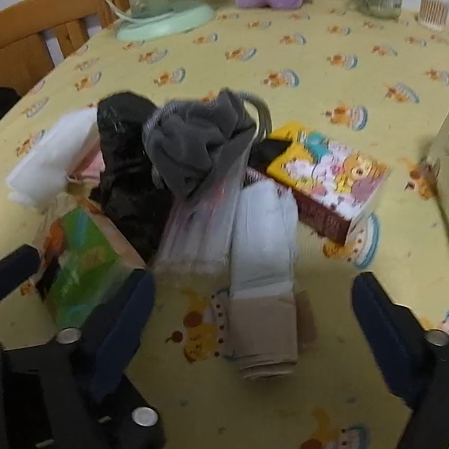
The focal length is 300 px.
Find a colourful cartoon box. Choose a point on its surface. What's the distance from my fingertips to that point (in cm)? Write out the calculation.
Where the fingertips would meet: at (255, 278), depth ≈ 12.9 cm
Colourful cartoon box: at (333, 181), depth ≈ 15.6 cm
Forward = object depth - fingertip depth = 15.6 - 12.9 = 2.7 cm
Right of the fingertips ≈ 4.1 cm
Down from the fingertips ≈ -4.4 cm
Total distance = √(forward² + right² + down²) = √(2.7² + 4.1² + (-4.4)²) = 6.6 cm
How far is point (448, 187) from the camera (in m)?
0.150
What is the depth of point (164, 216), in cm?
15.9
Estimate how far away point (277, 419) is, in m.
0.100
